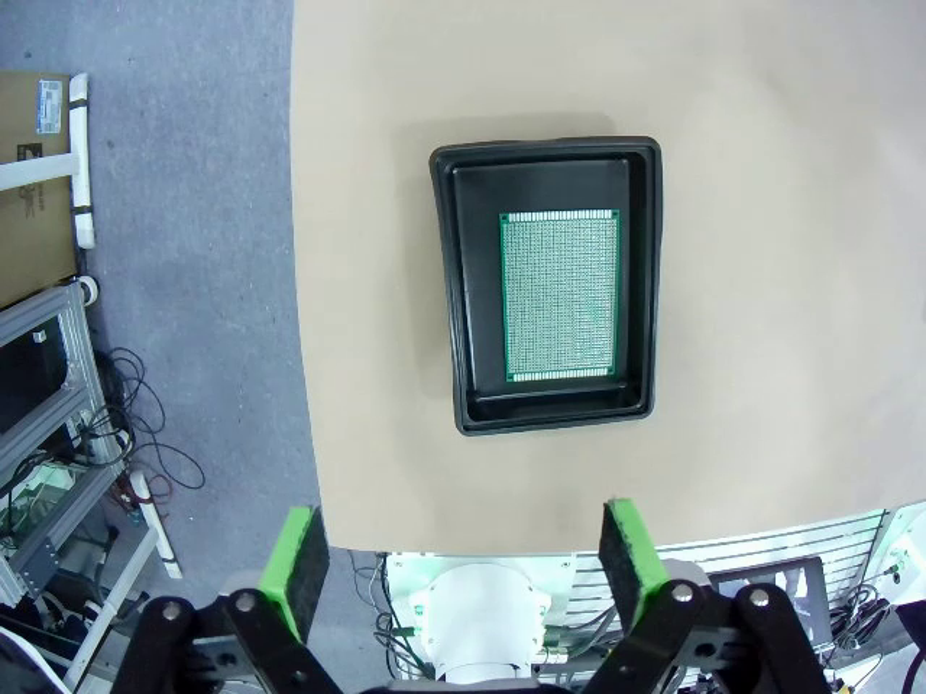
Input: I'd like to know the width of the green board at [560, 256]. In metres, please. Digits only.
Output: 0.081
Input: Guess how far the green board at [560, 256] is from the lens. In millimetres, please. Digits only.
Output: 339
